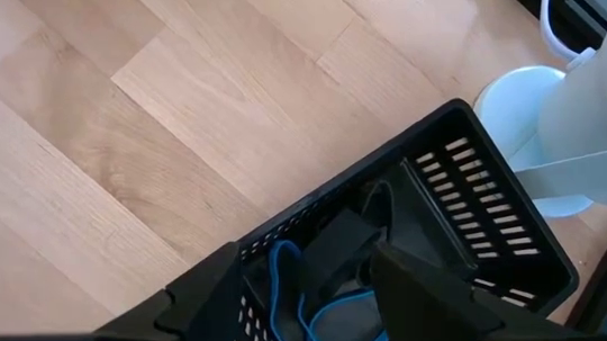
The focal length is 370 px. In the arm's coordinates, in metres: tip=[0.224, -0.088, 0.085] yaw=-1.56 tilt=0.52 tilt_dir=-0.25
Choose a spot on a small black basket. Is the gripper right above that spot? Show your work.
Small black basket: at (481, 209)
Where the gripper would land: (271, 254)
Offset right in the picture ≈ 0.116 m
Offset up in the picture ≈ 0.025 m
Picture right, in the arm's axes = (cos(yaw), sin(yaw)) = (cos(-1.56), sin(-1.56)) = (0.011, -1.000)
Picture up, in the arm's axes = (-sin(yaw), cos(yaw)) = (1.000, 0.011)
Move = offset right × picture right + offset up × picture up = 0.116 × (0.011, -1.000) + 0.025 × (1.000, 0.011) = (0.026, -0.116) m
New position = tip + move = (0.224, -0.088) + (0.026, -0.116) = (0.250, -0.204) m
Length of the move = √(0.026² + (-0.116)²) = 0.119 m
Lined up (within 0.02 m)? 0.119 ≥ 0.02, so no
